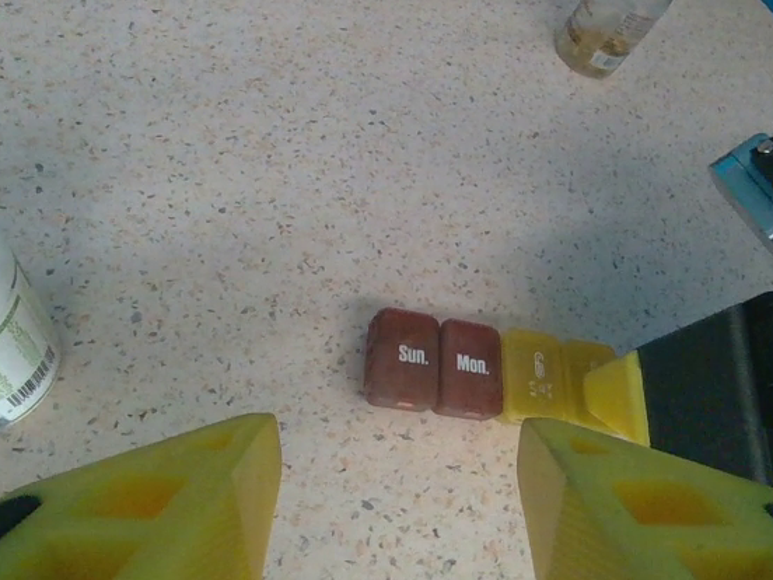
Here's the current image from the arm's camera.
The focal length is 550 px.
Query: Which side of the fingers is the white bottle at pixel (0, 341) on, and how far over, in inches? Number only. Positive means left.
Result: 4.3
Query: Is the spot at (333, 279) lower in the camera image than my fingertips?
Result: no
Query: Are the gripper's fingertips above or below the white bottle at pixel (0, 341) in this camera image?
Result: below
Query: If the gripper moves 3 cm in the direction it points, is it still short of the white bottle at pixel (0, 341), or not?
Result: yes
